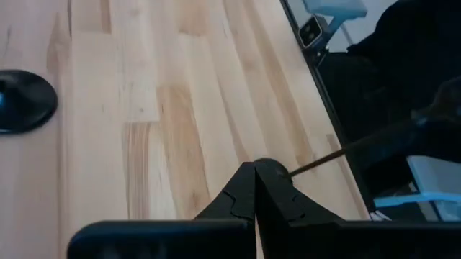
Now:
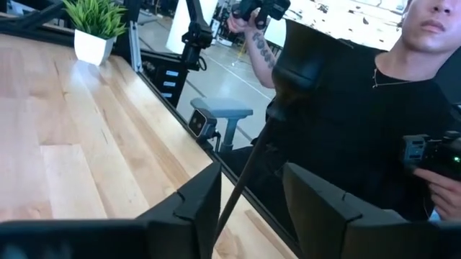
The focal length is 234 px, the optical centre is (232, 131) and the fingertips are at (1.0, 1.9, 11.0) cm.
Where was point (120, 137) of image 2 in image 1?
[237, 34]
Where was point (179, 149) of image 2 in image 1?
[285, 57]
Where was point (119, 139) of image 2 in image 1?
[236, 37]
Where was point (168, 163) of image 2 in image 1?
[274, 72]
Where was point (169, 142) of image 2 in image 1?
[277, 47]
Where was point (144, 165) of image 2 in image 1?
[254, 69]
